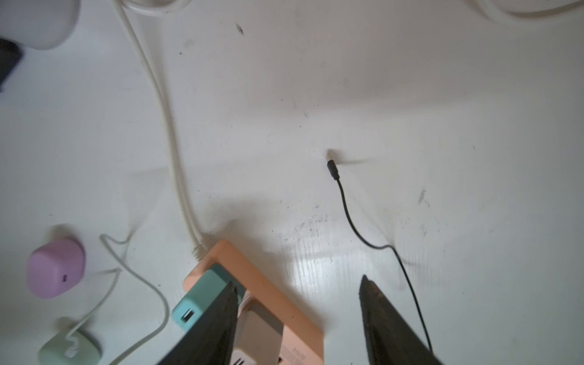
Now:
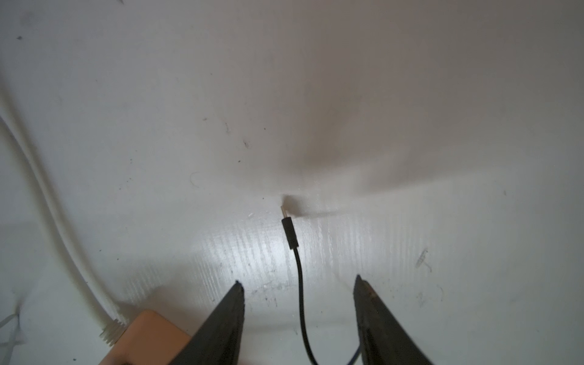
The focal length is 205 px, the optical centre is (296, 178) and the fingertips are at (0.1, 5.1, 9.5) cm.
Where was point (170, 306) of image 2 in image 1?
[240, 236]
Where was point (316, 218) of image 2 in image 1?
[349, 165]
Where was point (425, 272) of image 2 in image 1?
[425, 207]
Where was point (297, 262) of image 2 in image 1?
[340, 187]
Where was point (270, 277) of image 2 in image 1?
[315, 211]
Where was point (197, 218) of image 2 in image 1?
[268, 166]
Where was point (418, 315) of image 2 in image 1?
[421, 243]
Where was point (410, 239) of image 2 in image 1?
[413, 182]
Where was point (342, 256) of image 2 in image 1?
[367, 194]
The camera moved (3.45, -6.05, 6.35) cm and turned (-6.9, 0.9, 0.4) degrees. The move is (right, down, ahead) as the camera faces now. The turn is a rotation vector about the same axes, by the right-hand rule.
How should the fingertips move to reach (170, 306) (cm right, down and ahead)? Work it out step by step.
Same point in image 1: (240, 236)
Lens distortion: small
Corrected for the turn = (240, 236) rotated by (6.9, -0.9, -0.4) degrees = (238, 211)
Disparity in y = 211 - 306 = -95 px
Pixels from centre = 211 - 178 = 33 px
Depth = (focal length · move down - pixels from centre · move ahead) / disparity = (205 · (-6.05) - 33 · 6.35) / (-95) = (-1240.25 - 209.55) / (-95) = -1449.8 / (-95) = 15.3 cm
Right of the camera ≈ -9.5 cm
Down from the camera ≈ 8.9 cm
From the fingertips = (right, down, depth) - fingertips = (-9.5, 8.9, 15.3) - (0.1, 5.1, 9.5) = (-9.6, 3.8, 5.8) cm
Would the fingertips close on that exact spot? no
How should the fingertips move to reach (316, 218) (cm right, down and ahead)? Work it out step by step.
Same point in image 1: (349, 165)
Lens distortion: small
Corrected for the turn = (349, 165) rotated by (6.9, -0.9, -0.4) degrees = (346, 140)
Disparity in y = 140 - 218 = -78 px
Pixels from centre = 140 - 178 = -38 px
Depth = (focal length · move down - pixels from centre · move ahead) / disparity = (205 · (-6.05) - (-38) · 6.35) / (-78) = (-1240.25 - (-241.3)) / (-78) = -998.95 / (-78) = 12.8 cm
Right of the camera ≈ 1.2 cm
Down from the camera ≈ 2.3 cm
From the fingertips = (right, down, depth) - fingertips = (1.2, 2.3, 12.8) - (0.1, 5.1, 9.5) = (1.1, -2.8, 3.3) cm
Would the fingertips close on that exact spot? no
